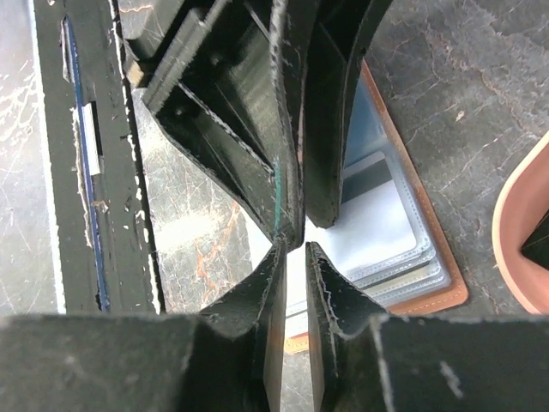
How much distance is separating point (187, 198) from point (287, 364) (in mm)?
133

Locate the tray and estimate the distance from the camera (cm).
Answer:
[514,215], 13.6 cm

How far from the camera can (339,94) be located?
0.522 feet

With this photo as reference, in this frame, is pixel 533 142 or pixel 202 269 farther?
pixel 202 269

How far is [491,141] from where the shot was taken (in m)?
0.167

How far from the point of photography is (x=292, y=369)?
0.214 meters

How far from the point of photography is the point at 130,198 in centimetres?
30.6

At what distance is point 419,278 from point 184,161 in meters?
0.186

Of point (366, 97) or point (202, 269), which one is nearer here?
point (366, 97)

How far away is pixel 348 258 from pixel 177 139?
92 millimetres

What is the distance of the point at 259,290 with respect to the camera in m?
0.094

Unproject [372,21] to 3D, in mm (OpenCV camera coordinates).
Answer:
(42, -78, 153)

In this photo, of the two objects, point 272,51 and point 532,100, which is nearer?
point 272,51

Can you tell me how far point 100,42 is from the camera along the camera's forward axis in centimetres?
34.7

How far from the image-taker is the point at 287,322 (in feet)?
0.631

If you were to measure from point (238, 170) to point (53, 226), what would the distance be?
282mm

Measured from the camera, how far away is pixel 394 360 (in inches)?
1.28

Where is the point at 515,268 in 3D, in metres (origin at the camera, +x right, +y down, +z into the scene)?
(0.097, 0.025, 0.142)
